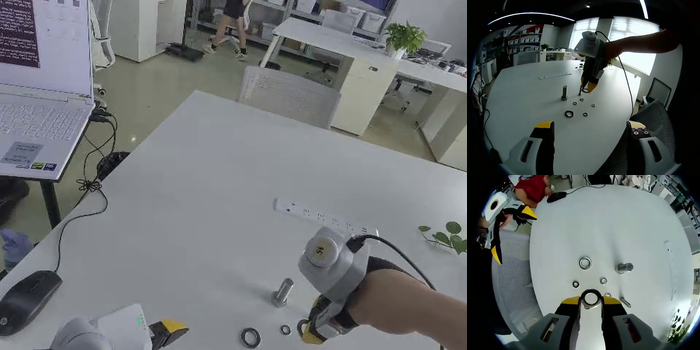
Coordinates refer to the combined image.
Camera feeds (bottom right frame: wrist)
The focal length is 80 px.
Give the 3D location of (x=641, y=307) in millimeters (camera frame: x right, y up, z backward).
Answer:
(193, -156, -189)

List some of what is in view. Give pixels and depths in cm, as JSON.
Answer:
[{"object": "thick large bolt", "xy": [624, 267], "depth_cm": 15.6}, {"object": "white table", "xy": [576, 218], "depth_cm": 24.8}, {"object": "thin small bolt", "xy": [625, 302], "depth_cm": 16.6}, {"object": "large washer", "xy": [590, 298], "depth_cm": 21.0}]

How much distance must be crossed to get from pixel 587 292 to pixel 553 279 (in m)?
0.146

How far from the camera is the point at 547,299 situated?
21.9 centimetres

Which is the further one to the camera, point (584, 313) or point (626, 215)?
point (626, 215)

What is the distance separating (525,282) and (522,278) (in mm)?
18

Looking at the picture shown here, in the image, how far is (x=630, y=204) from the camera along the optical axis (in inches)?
9.61

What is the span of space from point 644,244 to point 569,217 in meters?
0.294

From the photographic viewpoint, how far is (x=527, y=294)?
21.4cm

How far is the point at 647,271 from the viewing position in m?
0.204

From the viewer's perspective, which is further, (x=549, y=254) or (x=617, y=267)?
(x=549, y=254)

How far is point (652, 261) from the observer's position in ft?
0.676

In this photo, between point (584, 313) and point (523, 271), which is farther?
point (523, 271)

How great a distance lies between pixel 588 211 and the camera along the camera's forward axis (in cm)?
24.9

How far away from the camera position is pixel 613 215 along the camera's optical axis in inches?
9.42

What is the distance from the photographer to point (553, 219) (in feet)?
0.846

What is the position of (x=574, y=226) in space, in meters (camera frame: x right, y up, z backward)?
(-0.045, 0.127, -0.243)

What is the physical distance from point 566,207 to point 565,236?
152 millimetres
